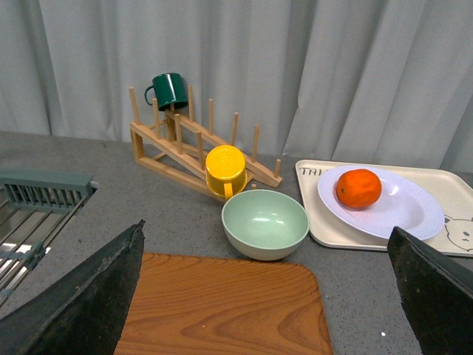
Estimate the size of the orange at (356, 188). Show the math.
Physical size ≈ 7.9 cm
Edge pixels: (336, 188), (381, 188)
Size in the image = 381 - 336 = 45 px
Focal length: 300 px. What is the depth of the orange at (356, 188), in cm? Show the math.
Depth = focal length × physical size / size in the image = 300 × 7.9 / 45 = 52.7 cm
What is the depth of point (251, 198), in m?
0.52
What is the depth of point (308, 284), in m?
0.42
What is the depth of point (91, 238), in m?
0.49
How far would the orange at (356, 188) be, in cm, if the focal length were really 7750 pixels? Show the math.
Depth = focal length × physical size / size in the image = 7750 × 7.9 / 45 = 1360.6 cm
